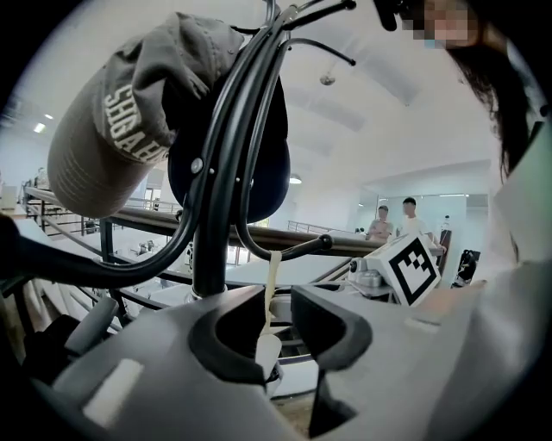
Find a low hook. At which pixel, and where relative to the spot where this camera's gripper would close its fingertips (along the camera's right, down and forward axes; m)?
[304,249], offset (0.024, -0.021, 0.040)

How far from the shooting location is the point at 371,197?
3.453 meters

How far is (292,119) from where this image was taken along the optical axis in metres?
2.696

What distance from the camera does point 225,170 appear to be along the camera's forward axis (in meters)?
0.094

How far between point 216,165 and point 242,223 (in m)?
0.054

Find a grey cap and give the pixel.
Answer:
(113, 130)

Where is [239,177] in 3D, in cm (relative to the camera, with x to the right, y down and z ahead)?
(-3.3, -3.9, 10.7)

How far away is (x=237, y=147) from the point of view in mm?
97

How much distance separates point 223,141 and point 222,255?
100 millimetres

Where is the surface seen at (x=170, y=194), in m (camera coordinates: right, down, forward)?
(-4.133, -1.089, 4.172)

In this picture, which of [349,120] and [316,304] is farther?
[349,120]

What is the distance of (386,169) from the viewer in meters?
2.118

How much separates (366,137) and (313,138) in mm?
1427

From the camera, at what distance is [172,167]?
0.084m

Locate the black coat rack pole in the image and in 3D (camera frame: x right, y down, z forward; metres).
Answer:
[209,225], at (-0.053, 0.002, 0.095)

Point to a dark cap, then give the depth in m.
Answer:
(268,159), 0.158 m

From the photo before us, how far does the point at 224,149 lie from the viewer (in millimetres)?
91

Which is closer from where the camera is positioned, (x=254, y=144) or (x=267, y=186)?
(x=254, y=144)

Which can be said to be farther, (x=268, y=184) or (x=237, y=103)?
(x=268, y=184)

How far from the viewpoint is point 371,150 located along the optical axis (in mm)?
2384

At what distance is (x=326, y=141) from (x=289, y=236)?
393.5 centimetres
